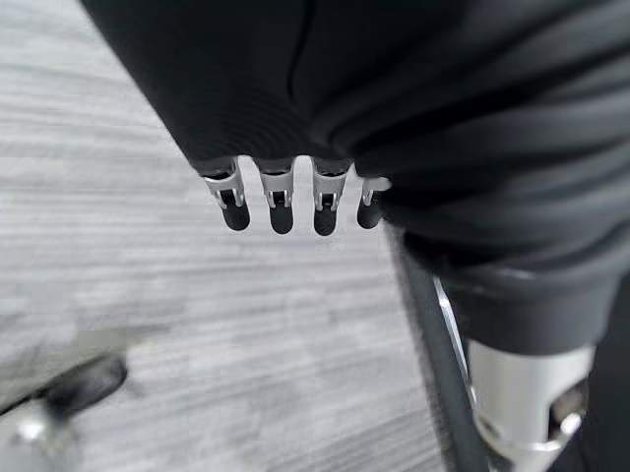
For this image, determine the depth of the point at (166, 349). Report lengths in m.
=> 0.539 metres, roughly.
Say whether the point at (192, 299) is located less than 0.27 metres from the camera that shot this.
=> No.
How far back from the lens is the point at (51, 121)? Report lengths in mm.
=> It's roughly 528 millimetres from the lens.
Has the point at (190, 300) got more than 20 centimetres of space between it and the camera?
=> Yes.
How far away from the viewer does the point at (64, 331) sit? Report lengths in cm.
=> Around 48.5 centimetres.
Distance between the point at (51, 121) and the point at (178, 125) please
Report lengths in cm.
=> Somewhere around 65.1 centimetres.
